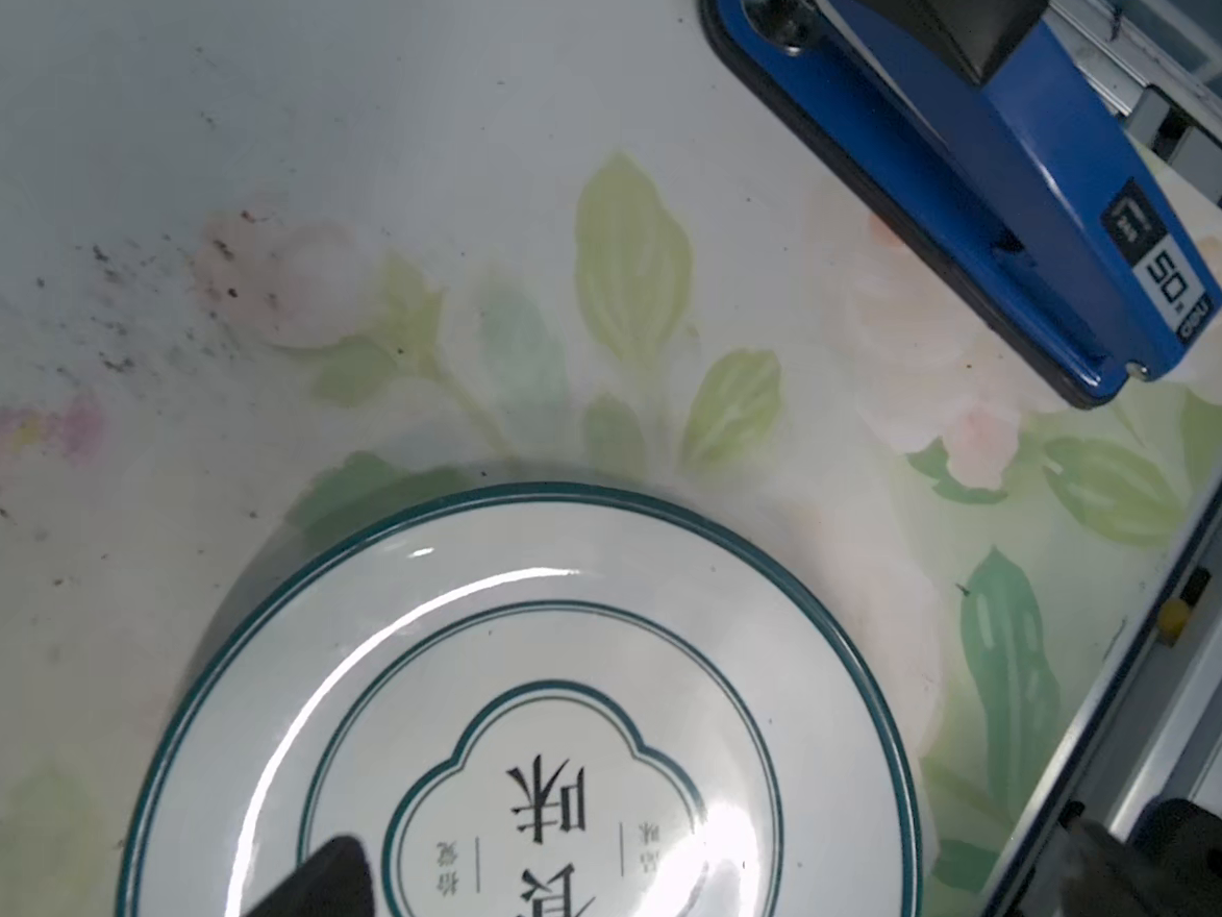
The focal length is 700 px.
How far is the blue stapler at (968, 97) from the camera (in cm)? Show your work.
Actual size ≈ 6.0 cm
Edges: (852, 189), (1052, 33)
Size in the image = √((1052 - 852)² + (189 - 33)²) = 254 px
Distance = focal length × actual size / size in the image = 700 × 6.0 / 254 = 16.5 cm
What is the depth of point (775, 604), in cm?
18.0
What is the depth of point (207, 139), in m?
0.175
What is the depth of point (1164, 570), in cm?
20.9
